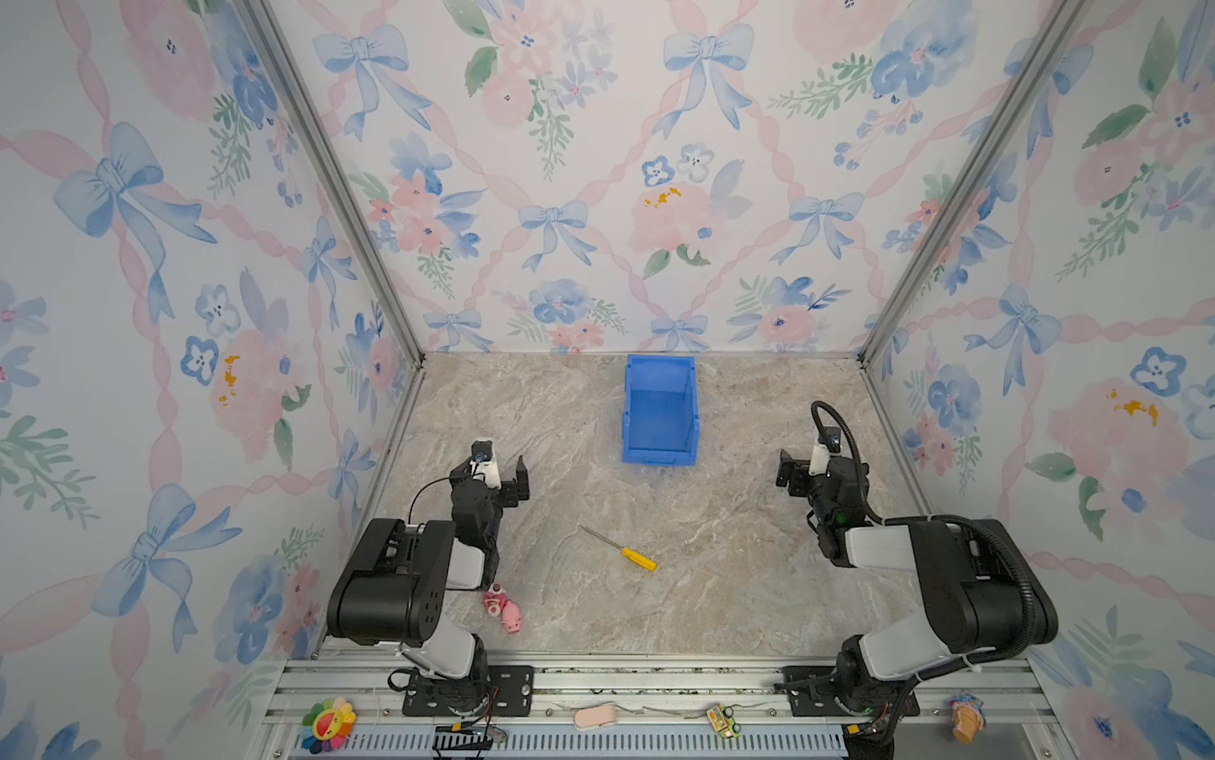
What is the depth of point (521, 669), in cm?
77.5
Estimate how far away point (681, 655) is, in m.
0.81
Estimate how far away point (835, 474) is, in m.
0.74
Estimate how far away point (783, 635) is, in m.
0.81
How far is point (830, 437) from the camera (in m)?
0.80
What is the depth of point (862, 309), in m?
1.15
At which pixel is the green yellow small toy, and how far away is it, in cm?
(721, 718), 71.1 cm
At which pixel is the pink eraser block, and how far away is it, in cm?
(588, 717), 71.8 cm
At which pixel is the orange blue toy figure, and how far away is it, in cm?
(969, 713), 71.1 cm
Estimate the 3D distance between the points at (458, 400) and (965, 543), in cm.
99.4
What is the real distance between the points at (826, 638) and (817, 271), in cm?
75.4
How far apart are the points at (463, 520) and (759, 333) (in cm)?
86.9
